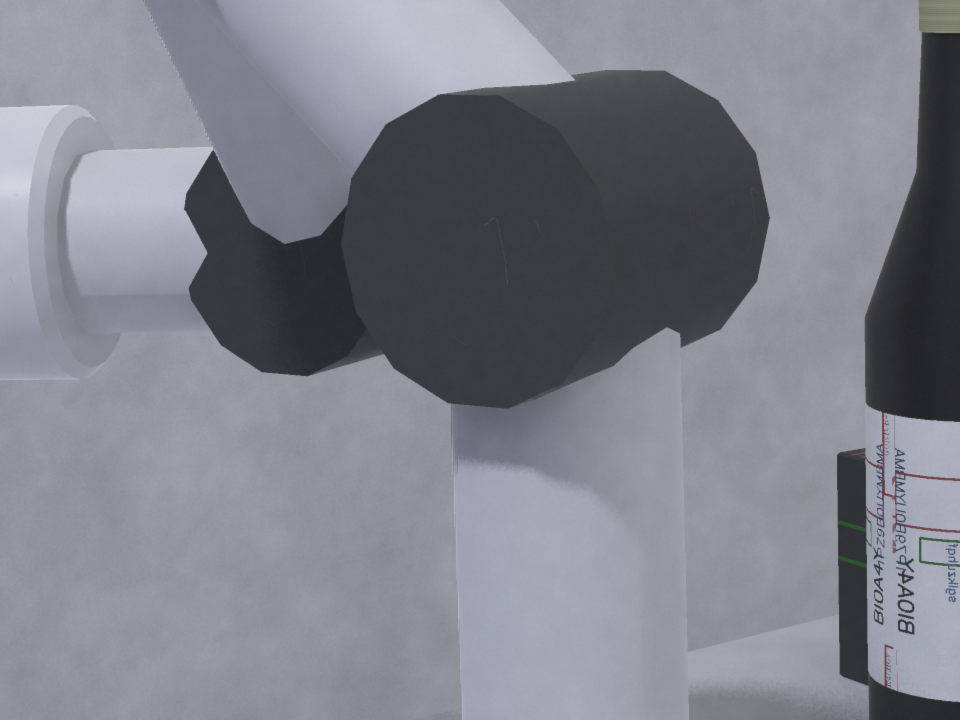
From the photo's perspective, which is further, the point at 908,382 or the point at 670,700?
the point at 908,382

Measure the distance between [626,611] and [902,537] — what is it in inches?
7.80

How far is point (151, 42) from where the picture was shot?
3.540ft

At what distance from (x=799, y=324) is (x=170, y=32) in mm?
759

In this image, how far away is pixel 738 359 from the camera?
4.216ft

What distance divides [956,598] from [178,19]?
0.261 metres

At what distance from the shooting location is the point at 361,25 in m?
0.517

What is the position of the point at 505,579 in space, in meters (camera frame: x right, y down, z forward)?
(0.005, 0.043, 0.519)

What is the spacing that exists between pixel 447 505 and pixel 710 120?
2.215ft

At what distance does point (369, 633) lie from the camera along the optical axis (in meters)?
1.177

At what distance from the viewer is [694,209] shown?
20.13 inches

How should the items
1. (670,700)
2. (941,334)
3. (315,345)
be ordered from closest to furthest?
(670,700), (315,345), (941,334)

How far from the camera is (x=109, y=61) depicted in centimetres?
106.9

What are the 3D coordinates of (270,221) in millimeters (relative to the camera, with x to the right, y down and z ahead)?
(-50, -33, 625)

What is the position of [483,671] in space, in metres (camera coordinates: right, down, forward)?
(0.001, 0.062, 0.527)

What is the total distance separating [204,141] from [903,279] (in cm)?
47.0

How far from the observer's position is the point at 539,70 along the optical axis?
1.699 ft

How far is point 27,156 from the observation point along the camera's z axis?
2.120ft

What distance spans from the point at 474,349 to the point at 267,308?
0.143 m

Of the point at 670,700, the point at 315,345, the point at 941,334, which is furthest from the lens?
the point at 941,334

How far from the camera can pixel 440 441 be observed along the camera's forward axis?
118.7 cm

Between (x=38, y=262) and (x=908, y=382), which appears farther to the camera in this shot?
(x=908, y=382)
